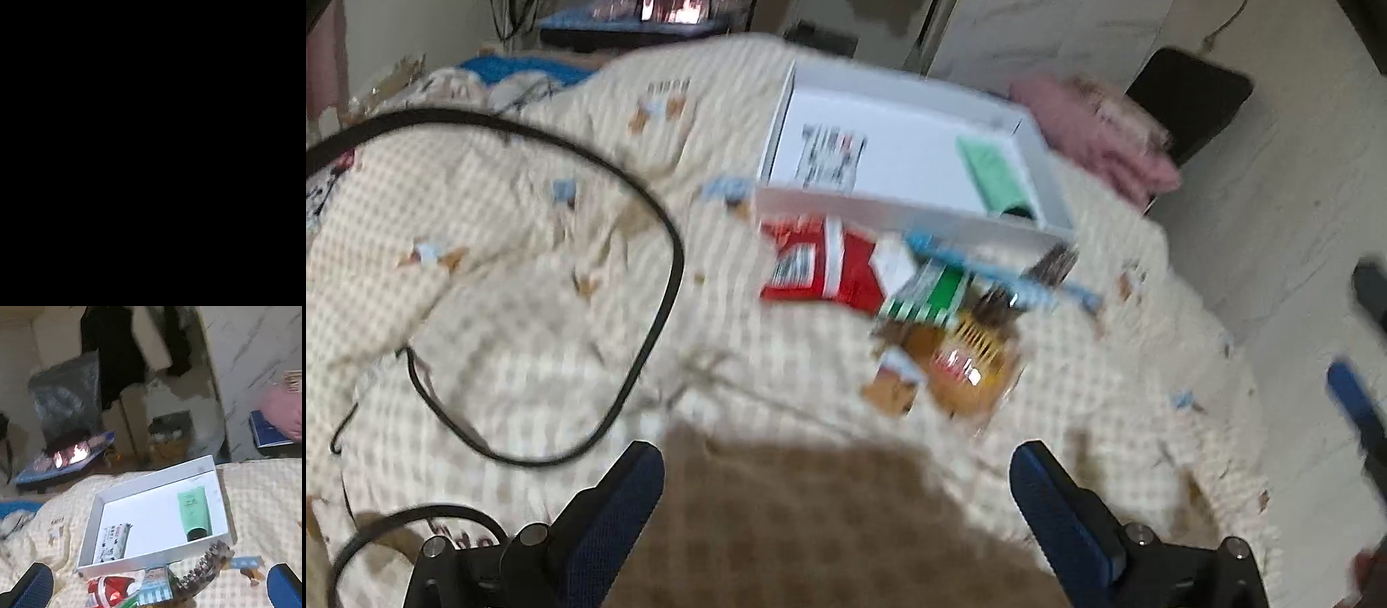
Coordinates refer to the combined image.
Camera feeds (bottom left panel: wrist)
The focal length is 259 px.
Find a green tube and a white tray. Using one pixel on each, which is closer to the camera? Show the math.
Green tube: pixel (192, 512), depth ≈ 42.8 cm
White tray: pixel (90, 522), depth ≈ 50.8 cm
Comparison: 42.8 < 50.8
Closer: green tube
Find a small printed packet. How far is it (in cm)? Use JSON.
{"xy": [113, 541], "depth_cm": 45.8}
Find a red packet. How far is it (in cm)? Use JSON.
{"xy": [106, 593], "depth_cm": 36.8}
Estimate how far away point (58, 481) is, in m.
1.058
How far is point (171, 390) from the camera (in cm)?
191.0
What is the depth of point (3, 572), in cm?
54.4
